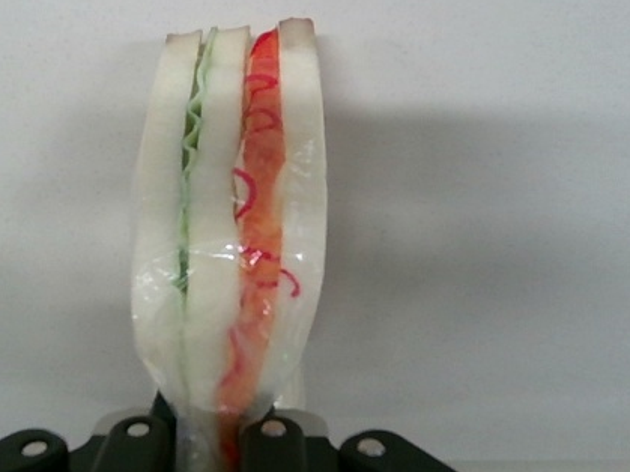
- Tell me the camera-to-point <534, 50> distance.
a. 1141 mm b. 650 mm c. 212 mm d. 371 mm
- c
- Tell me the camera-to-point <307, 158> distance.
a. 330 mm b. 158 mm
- b
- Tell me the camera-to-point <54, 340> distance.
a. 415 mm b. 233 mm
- b
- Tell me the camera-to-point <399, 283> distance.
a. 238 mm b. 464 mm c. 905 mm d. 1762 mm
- a
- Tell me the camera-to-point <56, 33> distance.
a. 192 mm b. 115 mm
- a
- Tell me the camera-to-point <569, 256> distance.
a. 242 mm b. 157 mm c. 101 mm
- a
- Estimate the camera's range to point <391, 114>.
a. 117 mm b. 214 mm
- b
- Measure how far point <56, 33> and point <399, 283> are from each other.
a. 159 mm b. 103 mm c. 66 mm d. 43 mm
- a
